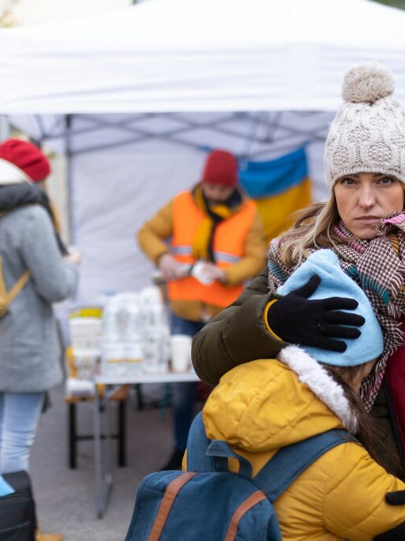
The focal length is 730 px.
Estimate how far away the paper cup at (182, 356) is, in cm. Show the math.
Edge pixels: (181, 334), (181, 373)
Actual size ≈ 21.1 cm
Size in the image = 373 − 334 = 39 px
Distance from the camera = focal length × actual size / size in the image = 730 × 21.1 / 39 = 394.9 cm
